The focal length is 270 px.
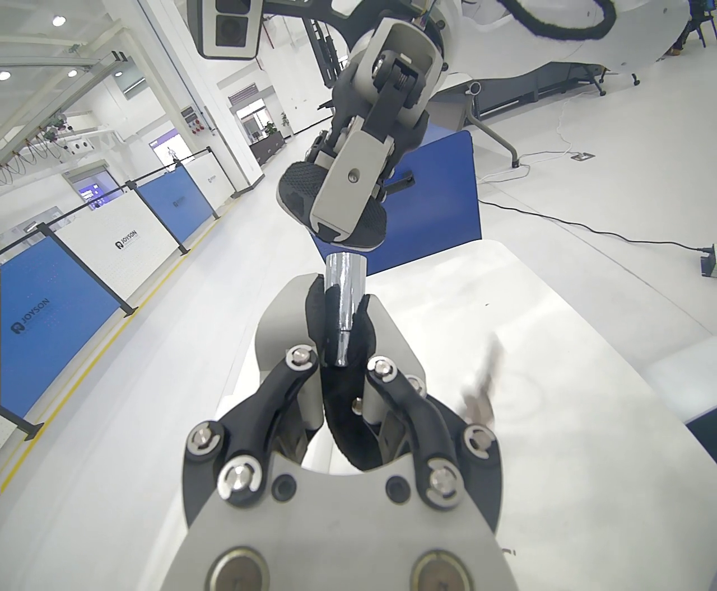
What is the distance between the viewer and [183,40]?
160.77 inches

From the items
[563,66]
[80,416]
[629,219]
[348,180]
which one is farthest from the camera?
[563,66]

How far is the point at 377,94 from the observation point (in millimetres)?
116

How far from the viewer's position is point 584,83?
3097mm

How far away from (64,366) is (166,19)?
5201mm

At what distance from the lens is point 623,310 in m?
0.943

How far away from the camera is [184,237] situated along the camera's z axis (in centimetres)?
425.7

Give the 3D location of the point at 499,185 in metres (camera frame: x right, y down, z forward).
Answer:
(1.211, -0.888, 2.020)

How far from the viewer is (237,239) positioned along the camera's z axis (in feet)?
11.680

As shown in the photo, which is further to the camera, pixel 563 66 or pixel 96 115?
pixel 96 115

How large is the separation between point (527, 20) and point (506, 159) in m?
2.838

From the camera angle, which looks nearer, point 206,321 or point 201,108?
point 206,321

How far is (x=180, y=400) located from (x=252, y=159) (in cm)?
601.0

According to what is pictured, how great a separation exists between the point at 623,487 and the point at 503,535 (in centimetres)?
12.0

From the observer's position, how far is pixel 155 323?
250.9cm

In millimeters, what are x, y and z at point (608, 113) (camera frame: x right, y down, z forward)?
(2483, -1756, 2256)

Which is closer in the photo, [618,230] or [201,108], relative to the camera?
[618,230]

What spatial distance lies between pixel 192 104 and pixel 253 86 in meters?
1.870

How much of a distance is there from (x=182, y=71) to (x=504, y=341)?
20.496 ft

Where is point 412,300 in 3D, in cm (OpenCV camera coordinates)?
(13.7, -0.1, 52.9)

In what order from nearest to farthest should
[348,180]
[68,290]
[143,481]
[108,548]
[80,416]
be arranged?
[348,180] → [108,548] → [143,481] → [80,416] → [68,290]

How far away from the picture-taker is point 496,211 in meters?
1.774

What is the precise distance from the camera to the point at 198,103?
4642 millimetres
